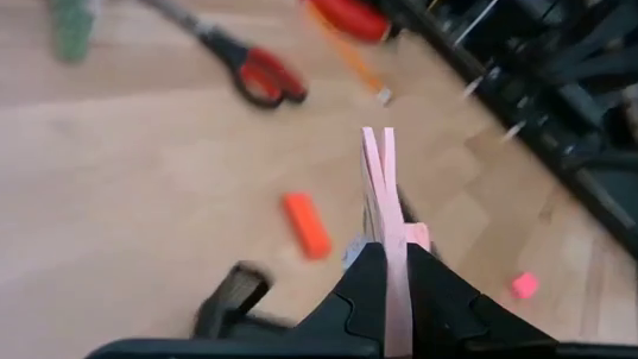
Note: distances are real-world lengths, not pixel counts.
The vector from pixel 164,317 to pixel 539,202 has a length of 20.9 inches.
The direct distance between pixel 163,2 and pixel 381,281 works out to 13.5 inches.
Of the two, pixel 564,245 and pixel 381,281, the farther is pixel 564,245.
